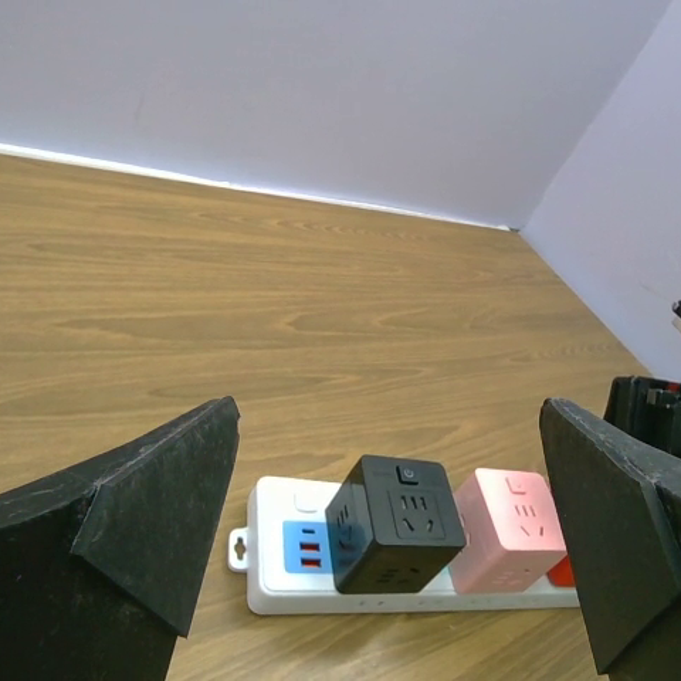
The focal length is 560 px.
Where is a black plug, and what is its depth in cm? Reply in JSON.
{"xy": [396, 532], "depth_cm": 30.1}
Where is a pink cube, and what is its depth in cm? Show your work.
Position in the image: (507, 507)
Endpoints: (507, 471), (507, 592)
Size in pixels = 592 - 471 = 121 px
True size ≈ 7.8 cm
Depth = focal length · true size / size in pixels = 560 · 7.8 / 121 = 36.1 cm
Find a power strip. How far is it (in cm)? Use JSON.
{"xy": [275, 592], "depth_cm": 30.8}
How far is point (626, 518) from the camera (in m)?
0.094
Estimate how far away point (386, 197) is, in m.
0.822
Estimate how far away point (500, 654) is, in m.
0.376
